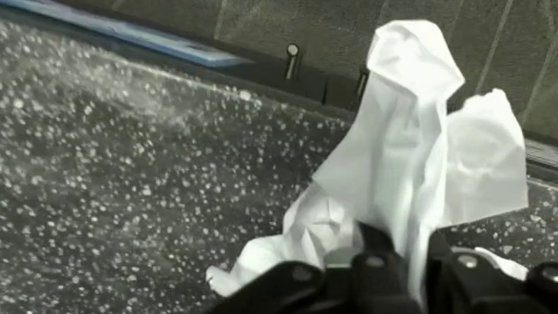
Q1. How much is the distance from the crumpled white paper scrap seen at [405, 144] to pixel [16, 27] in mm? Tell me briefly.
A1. The distance from the crumpled white paper scrap seen at [405, 144] to pixel [16, 27] is 174 millimetres.

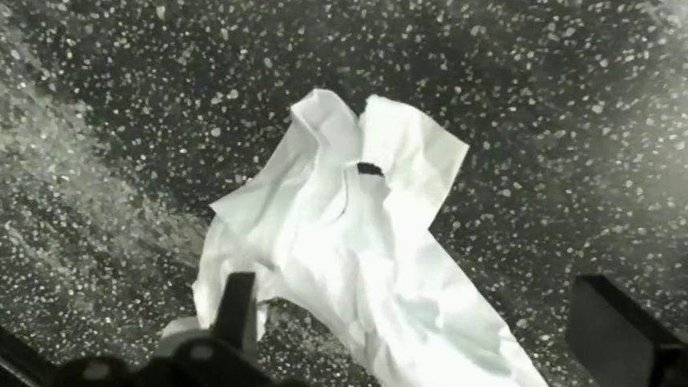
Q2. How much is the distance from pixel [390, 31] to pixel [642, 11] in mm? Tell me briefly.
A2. The distance from pixel [390, 31] to pixel [642, 11] is 83 millimetres.

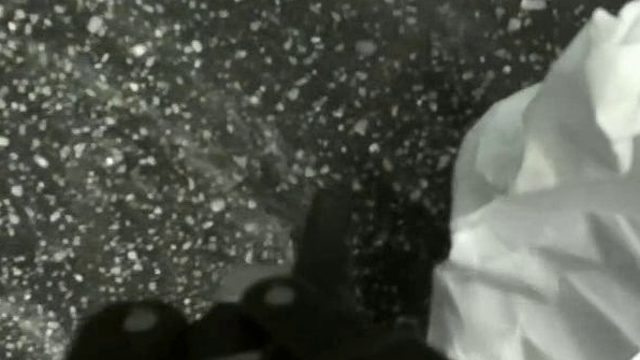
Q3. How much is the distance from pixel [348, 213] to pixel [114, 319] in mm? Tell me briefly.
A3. The distance from pixel [348, 213] to pixel [114, 319] is 94 millimetres.

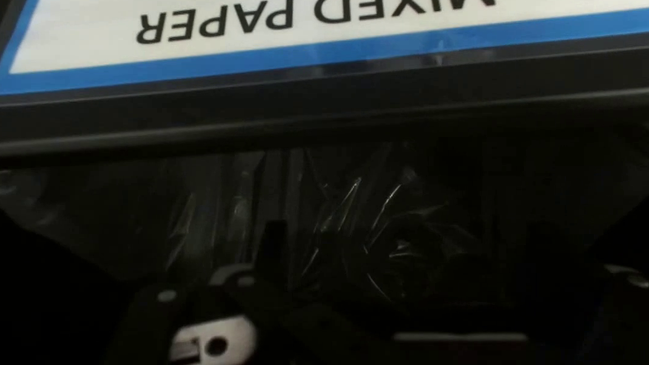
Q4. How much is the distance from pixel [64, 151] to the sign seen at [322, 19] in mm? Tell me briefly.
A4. The distance from pixel [64, 151] to the sign seen at [322, 19] is 113 millimetres.

